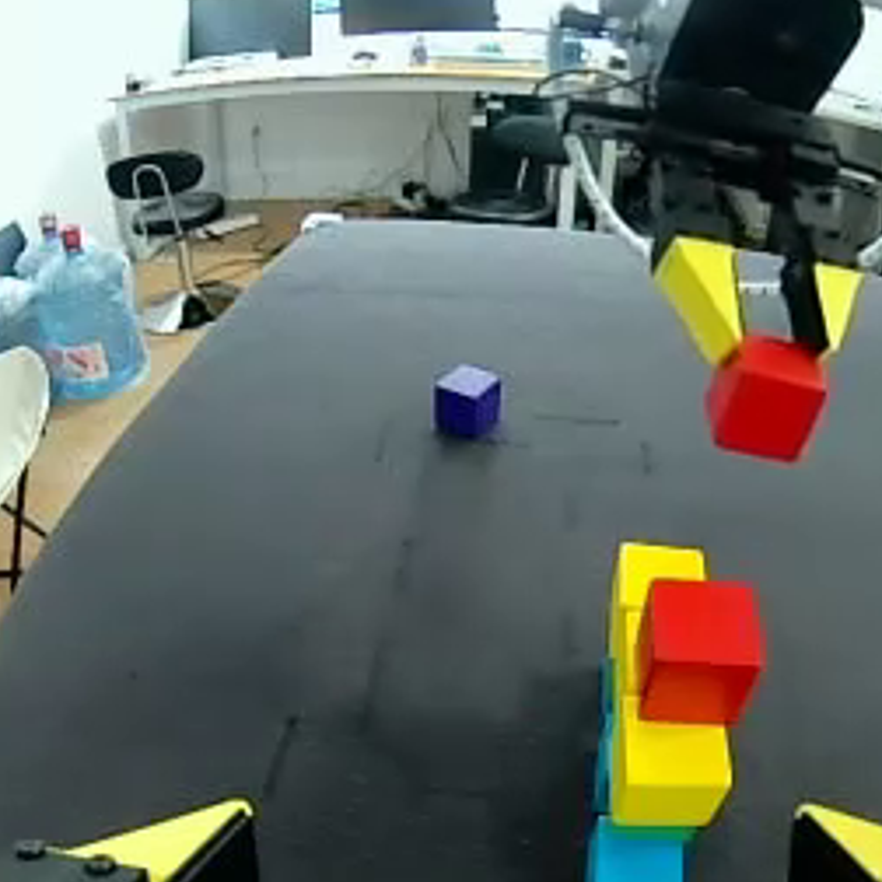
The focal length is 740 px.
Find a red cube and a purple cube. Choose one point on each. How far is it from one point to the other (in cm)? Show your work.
Red cube: pixel (701, 656), depth ≈ 19.4 cm
Purple cube: pixel (467, 393), depth ≈ 43.9 cm
Difference in the image plane ≈ 14.7 cm
Depth difference = 43.9 - 19.4 = 24.5 cm
Total distance = √(difference in the image plane² + depth difference²) = √(14.7² + 24.5²) = 28.6 cm
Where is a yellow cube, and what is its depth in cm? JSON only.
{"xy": [670, 768], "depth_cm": 19.8}
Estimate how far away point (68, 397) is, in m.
1.80
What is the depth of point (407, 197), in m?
3.00
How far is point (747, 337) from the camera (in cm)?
23.1
